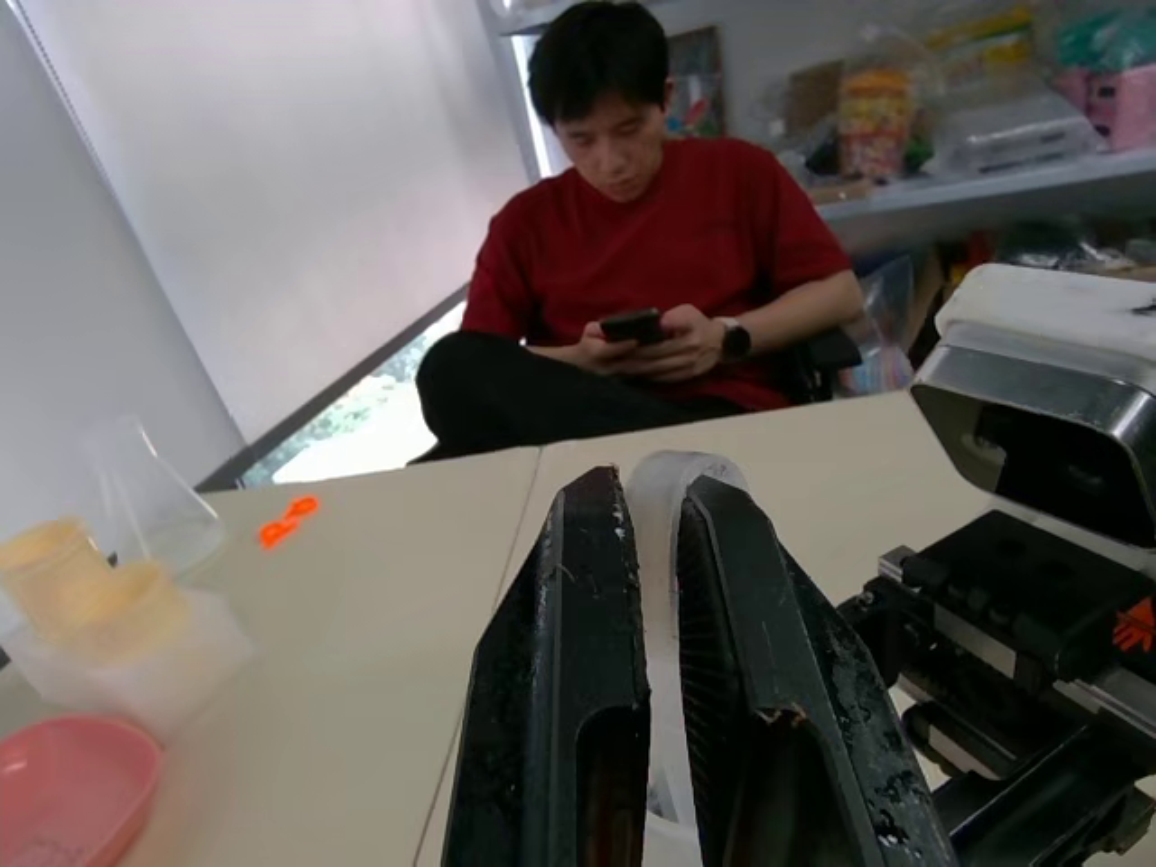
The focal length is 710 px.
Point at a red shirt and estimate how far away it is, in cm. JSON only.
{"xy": [725, 233], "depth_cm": 102.1}
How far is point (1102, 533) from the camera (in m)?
0.133
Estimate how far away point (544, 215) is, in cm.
108.8
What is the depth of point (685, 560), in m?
0.083
